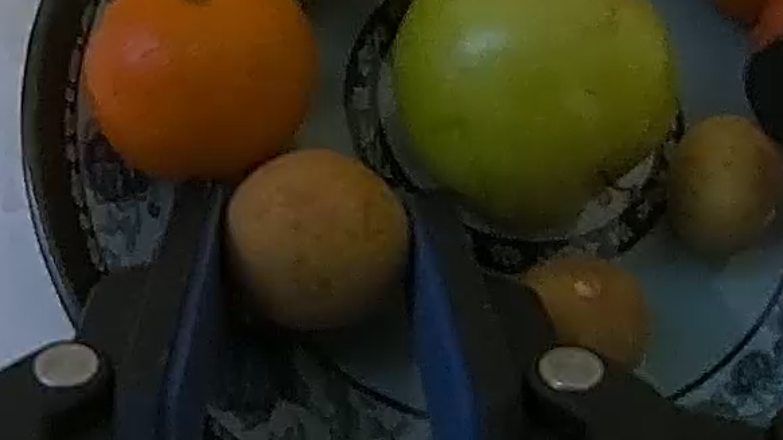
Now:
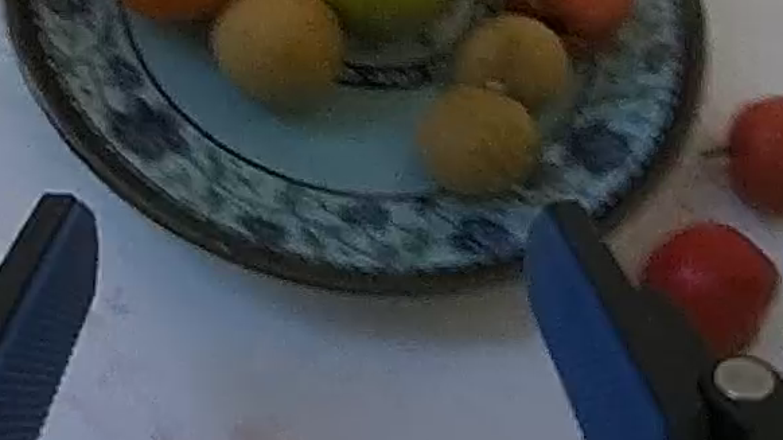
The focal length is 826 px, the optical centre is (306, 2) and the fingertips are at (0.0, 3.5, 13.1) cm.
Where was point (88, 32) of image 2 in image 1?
[152, 223]
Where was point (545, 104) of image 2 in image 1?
[737, 261]
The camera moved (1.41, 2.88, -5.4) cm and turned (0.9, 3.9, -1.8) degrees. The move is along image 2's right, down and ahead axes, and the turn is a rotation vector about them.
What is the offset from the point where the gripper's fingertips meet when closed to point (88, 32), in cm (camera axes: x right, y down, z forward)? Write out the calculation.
In image 1: (152, 223)
Lens distortion: small
With the camera's turn undone = (152, 223) rotated by (-0.9, -3.9, 1.8) degrees = (85, 235)
Parallax in y = 235 − 32 = 203 px
Pixels from centre = 235 − 2 = 233 px
Depth = (focal length × move down − pixels from centre × move ahead) / parallax = (826 × 2.88 − 233 × (-5.4)) / 203 = (2378.88 − (-1258.2)) / 203 = 3637.08 / 203 = 17.9 cm
Right of the camera = (x − centre x) × depth / focal length = (88 − 306) × 17.9 / 826 = -4.7 cm
Down from the camera = (y − centre y) × depth / focal length = (32 − 2) × 17.9 / 826 = 0.7 cm
From the fingertips = (right, down, depth) − fingertips = (-4.7, 0.7, 17.9) − (0.0, 3.5, 13.1) = (-4.7, -2.8, 4.8) cm
Between the fingers? no
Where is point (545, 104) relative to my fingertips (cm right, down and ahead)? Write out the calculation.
In image 1: (737, 261)
Lens distortion: too large to triangulate
Estimated depth ≈ 17.5 cm
Right of the camera ≈ 5.3 cm
Down from the camera ≈ 2.2 cm
From the fingertips = (right, down, depth) − fingertips = (5.3, 2.2, 17.5) − (0.0, 3.5, 13.1) = (5.3, -1.3, 4.4) cm
Between the fingers? no
